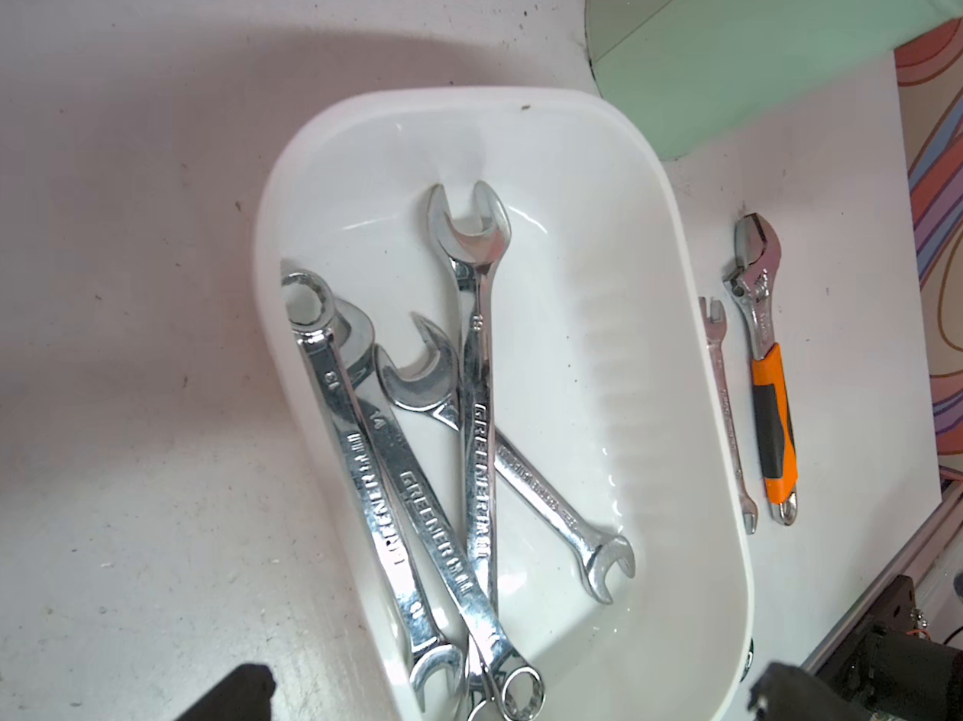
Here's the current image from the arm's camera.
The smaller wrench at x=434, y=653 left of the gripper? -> Yep
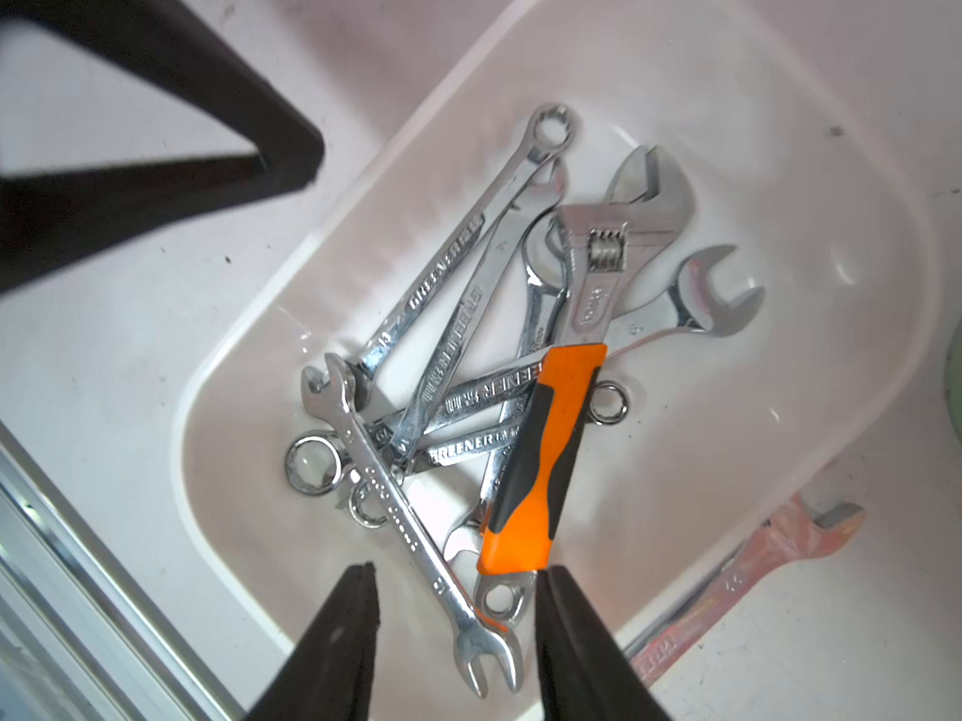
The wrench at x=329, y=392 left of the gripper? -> Yep
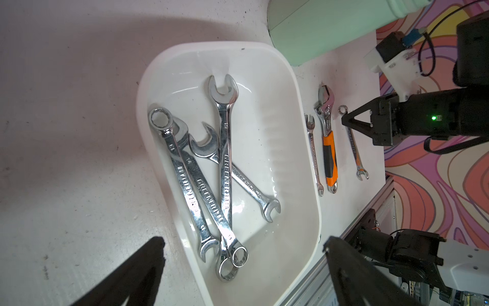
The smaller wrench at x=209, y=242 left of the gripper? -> Yep
